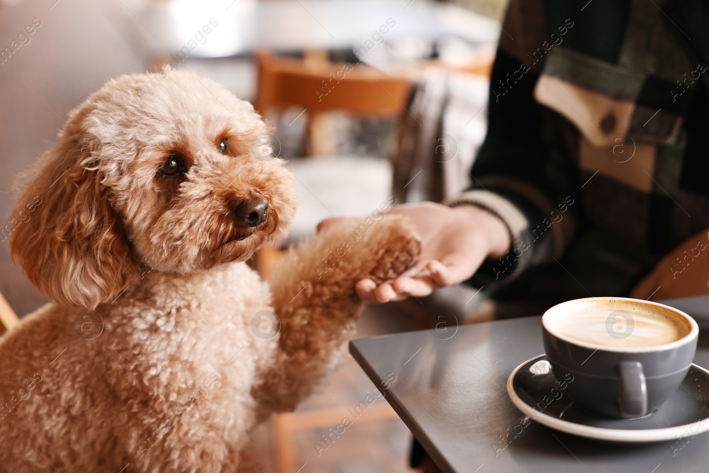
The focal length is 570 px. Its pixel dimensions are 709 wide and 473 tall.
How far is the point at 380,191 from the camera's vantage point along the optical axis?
202cm

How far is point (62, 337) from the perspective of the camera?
76 centimetres

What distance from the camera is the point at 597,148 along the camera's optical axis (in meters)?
1.18

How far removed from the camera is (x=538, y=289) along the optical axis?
51.8 inches

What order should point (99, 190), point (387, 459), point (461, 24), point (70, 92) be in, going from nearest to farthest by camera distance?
point (99, 190), point (387, 459), point (70, 92), point (461, 24)

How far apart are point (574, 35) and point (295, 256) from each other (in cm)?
73

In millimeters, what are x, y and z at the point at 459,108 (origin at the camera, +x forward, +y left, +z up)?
(1860, -342, 416)

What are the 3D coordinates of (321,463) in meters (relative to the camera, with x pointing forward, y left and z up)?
(1.78, 0.10, -0.70)

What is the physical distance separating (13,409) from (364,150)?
142 inches

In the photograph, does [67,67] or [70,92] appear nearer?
[70,92]

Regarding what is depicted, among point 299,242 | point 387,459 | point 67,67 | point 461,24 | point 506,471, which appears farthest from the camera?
point 461,24

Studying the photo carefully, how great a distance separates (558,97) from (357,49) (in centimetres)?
248

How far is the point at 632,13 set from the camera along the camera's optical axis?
1.07m

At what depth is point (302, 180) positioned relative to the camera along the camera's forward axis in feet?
6.66

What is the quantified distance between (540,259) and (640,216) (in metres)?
0.22

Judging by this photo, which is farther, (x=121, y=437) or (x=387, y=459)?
(x=387, y=459)

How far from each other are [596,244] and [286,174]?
733 millimetres

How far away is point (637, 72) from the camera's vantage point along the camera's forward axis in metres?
1.07

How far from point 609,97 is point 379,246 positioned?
61 centimetres

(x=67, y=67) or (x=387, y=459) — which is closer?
(x=387, y=459)

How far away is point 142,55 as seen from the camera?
2803 millimetres

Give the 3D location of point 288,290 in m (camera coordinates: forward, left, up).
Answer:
(0.88, 0.10, -0.08)

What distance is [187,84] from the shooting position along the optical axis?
2.51 feet
